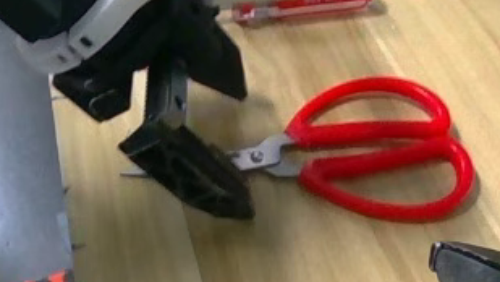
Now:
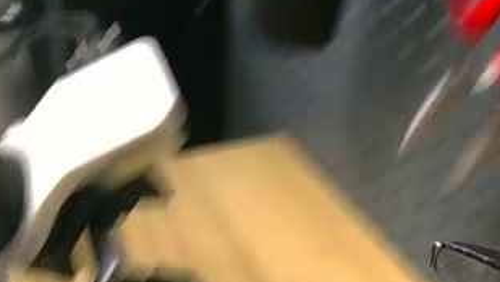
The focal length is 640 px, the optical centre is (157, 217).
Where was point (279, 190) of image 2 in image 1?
out of view
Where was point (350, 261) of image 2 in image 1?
out of view
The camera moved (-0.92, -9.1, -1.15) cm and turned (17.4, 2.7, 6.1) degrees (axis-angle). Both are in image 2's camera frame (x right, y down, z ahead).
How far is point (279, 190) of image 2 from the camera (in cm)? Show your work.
Match in image 1: out of view, so can't triangulate
Depth ~ 53.7 cm
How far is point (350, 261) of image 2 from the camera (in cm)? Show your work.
Match in image 1: out of view, so can't triangulate
Depth ~ 46.0 cm
